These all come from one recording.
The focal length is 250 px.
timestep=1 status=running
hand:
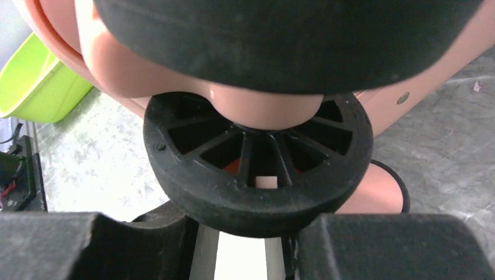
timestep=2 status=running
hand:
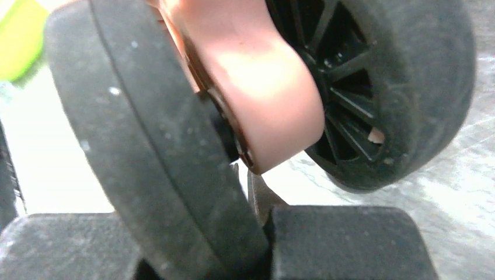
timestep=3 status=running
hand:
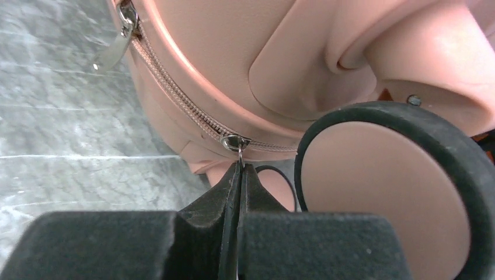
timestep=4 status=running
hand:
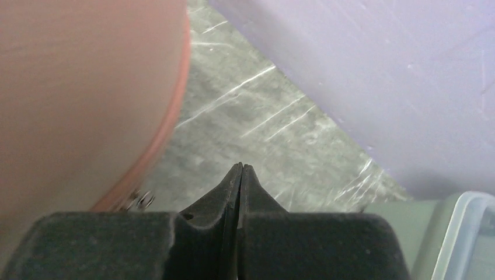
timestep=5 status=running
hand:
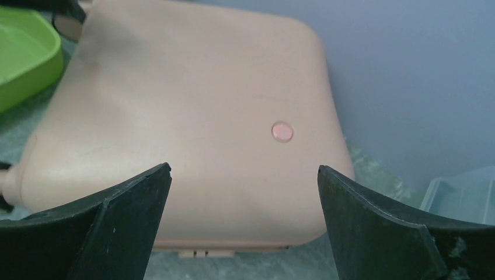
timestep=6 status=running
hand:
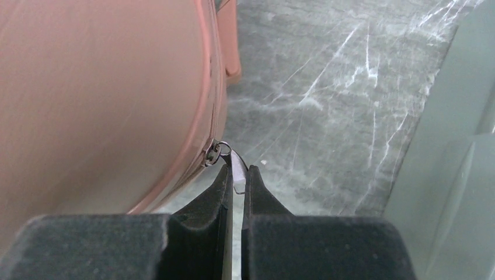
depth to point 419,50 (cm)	25.7
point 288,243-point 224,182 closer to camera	point 288,243
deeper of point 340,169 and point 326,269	point 340,169
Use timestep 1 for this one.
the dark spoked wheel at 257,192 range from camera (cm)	5.8
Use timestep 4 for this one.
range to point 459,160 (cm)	23.6
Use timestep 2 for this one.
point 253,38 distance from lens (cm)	7.6
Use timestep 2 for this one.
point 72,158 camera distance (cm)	35.5
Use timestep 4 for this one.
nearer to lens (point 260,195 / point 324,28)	point 260,195
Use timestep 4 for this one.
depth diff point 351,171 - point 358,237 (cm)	26.1
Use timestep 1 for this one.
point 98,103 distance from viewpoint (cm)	46.9
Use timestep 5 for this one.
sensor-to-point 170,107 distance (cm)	30.0
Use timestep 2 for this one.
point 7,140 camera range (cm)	43.5
